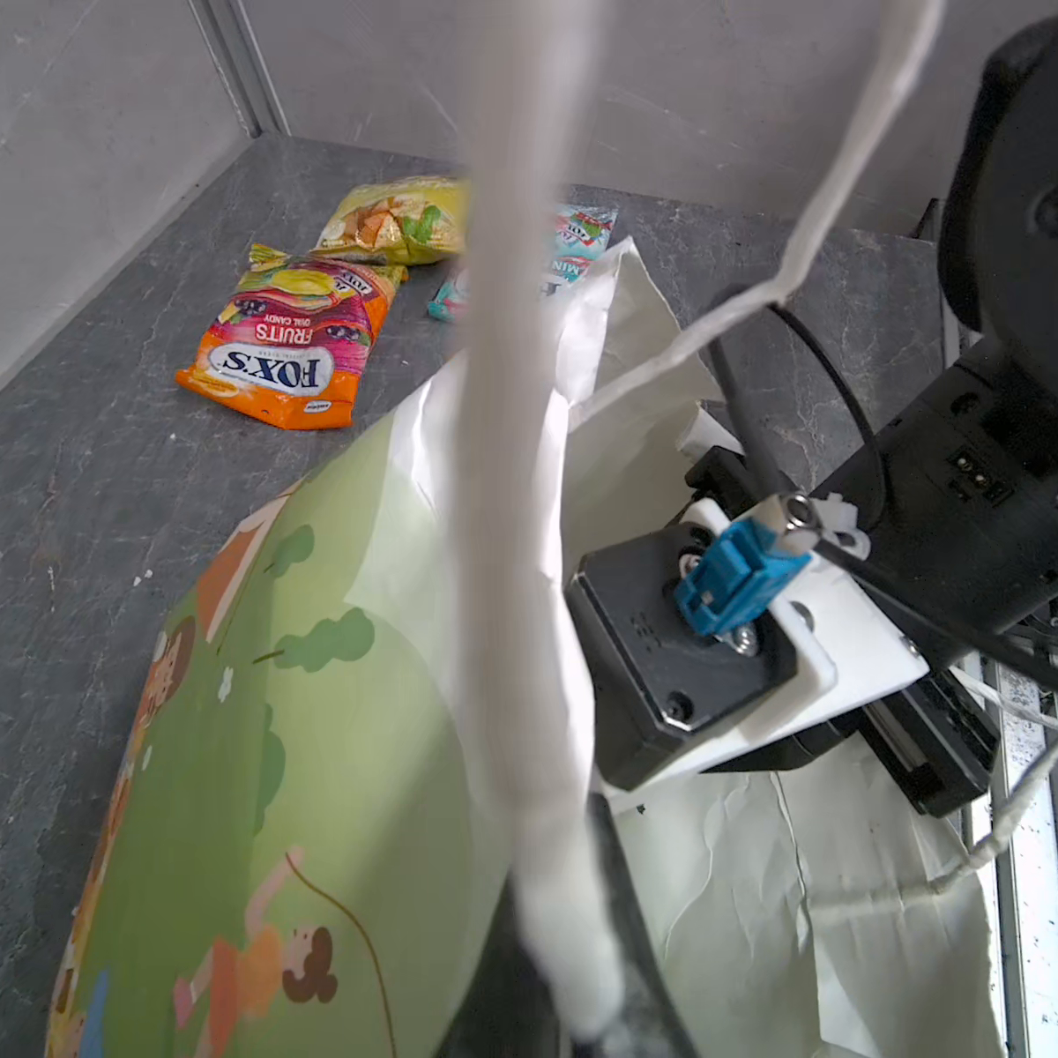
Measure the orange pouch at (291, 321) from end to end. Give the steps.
True size ≈ 13.1 cm
Endpoints: (257, 418), (314, 259)
Size in the image = √((314 - 257)² + (418 - 259)²) = 169 px
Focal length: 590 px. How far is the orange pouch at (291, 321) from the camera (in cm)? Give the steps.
Distance from the camera = focal length × true size / size in the image = 590 × 13.1 / 169 = 45.7 cm
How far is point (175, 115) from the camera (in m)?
0.594
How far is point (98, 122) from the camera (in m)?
0.526
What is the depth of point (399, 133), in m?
0.670
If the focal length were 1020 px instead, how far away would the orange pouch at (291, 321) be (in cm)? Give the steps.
Distance from the camera = focal length × true size / size in the image = 1020 × 13.1 / 169 = 79.1 cm
